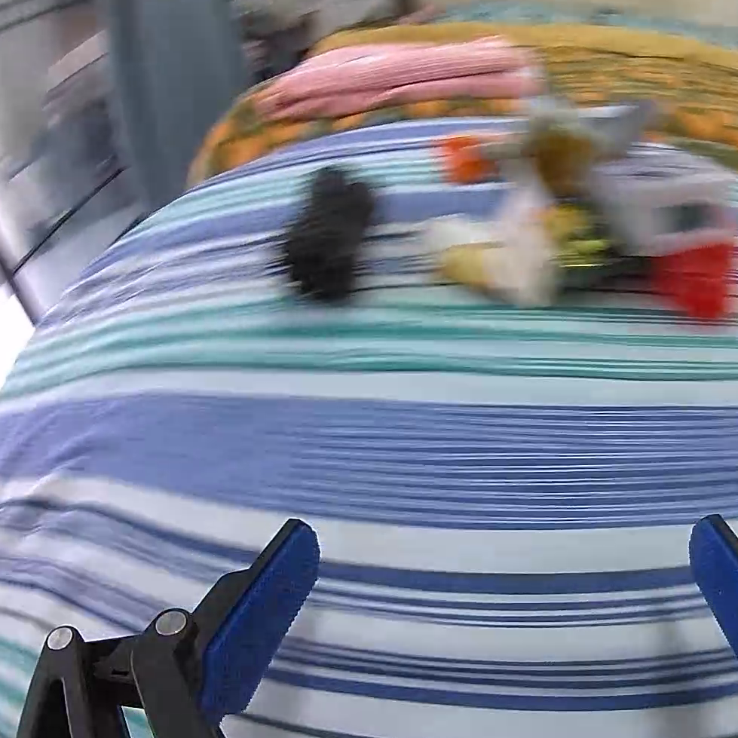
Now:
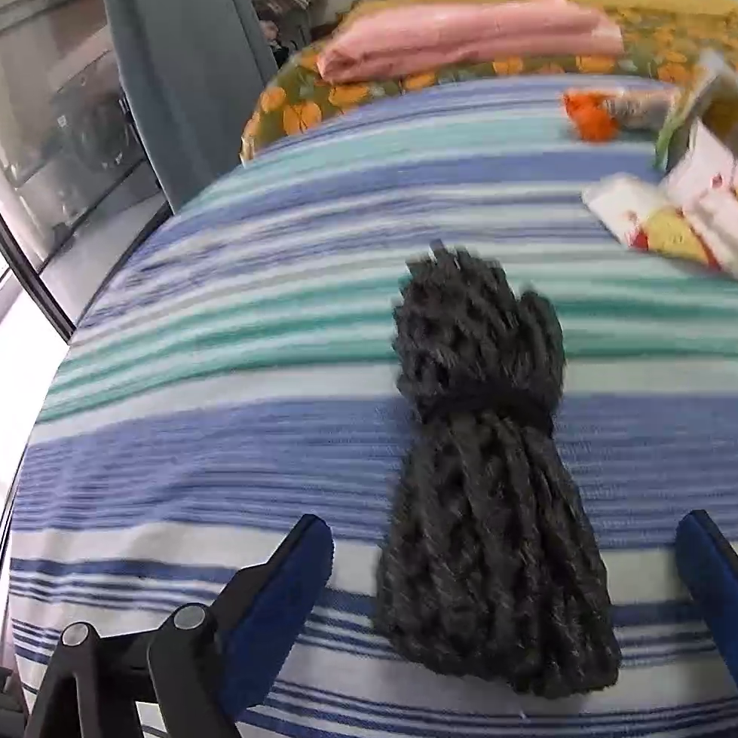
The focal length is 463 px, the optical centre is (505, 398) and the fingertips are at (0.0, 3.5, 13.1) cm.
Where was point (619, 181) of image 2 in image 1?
[453, 218]
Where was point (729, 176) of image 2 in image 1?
[543, 207]
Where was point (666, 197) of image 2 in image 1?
[490, 230]
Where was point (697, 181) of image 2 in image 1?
[517, 214]
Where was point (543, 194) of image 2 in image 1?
[400, 231]
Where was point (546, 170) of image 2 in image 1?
[411, 210]
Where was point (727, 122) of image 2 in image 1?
[556, 156]
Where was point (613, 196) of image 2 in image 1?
[444, 231]
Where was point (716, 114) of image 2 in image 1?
[543, 150]
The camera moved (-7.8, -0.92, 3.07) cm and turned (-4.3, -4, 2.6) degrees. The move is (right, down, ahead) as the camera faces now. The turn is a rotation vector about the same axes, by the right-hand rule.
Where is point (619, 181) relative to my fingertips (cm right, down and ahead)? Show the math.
In image 1: (453, 218)
Lens distortion: too large to triangulate
Estimated depth ≈ 21.1 cm
Right of the camera ≈ 5.8 cm
Down from the camera ≈ -11.0 cm
Offset = (right, down, depth) - fingertips = (5.8, -11.0, 21.1) - (0.0, 3.5, 13.1) = (5.8, -14.5, 8.0) cm
Is that point where the fingertips would close? no
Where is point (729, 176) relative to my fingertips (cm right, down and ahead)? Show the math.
In image 1: (543, 207)
Lens distortion: too large to triangulate
Estimated depth ≈ 18.1 cm
Right of the camera ≈ 10.5 cm
Down from the camera ≈ -10.4 cm
Offset = (right, down, depth) - fingertips = (10.5, -10.4, 18.1) - (0.0, 3.5, 13.1) = (10.5, -13.9, 5.0) cm
Is that point where the fingertips would close? no
